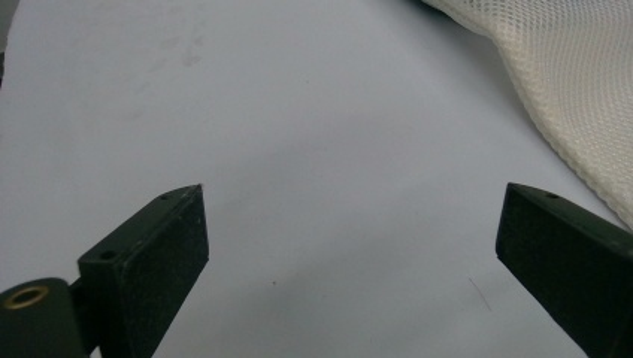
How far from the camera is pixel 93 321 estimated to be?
60 millimetres

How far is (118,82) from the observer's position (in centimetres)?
20.5

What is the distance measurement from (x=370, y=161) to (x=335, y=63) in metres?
0.080

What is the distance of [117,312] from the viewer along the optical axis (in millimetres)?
59

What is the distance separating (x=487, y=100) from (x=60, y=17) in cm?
31.7

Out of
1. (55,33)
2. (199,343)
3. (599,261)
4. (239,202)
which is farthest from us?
(55,33)

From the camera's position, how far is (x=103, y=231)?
148 mm

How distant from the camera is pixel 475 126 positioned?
0.172m

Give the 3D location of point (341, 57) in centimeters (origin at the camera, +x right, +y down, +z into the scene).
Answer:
(1.6, -7.9, 20.8)

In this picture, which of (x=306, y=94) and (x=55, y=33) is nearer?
(x=306, y=94)

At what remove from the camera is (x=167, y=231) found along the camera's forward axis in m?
0.074

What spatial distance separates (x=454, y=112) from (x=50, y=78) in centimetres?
25.5

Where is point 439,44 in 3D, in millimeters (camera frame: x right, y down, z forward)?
(81, -89, 212)

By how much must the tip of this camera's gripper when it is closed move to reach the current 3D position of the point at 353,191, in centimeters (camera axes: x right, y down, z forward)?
(0.8, -0.2, 4.0)

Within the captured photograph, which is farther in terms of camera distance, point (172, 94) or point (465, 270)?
point (172, 94)

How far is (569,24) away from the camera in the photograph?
0.593 feet

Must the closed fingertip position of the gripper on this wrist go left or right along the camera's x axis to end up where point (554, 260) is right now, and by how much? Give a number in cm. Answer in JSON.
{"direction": "right", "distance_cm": 4.5}

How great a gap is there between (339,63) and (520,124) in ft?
0.358

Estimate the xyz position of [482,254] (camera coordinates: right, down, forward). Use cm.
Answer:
(6.9, 3.1, 13.4)

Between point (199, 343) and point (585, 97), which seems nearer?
point (199, 343)

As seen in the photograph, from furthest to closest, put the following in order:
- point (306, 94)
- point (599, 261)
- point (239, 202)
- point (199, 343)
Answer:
point (306, 94)
point (239, 202)
point (199, 343)
point (599, 261)

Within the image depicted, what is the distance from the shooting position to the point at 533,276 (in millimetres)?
81

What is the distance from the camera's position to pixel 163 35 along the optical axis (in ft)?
0.763

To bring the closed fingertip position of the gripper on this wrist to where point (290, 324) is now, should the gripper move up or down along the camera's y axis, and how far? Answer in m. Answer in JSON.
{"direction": "down", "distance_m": 0.048}

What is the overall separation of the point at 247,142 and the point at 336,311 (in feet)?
0.317

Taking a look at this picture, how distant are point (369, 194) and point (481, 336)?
7.1cm

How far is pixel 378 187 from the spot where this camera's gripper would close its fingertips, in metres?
0.045
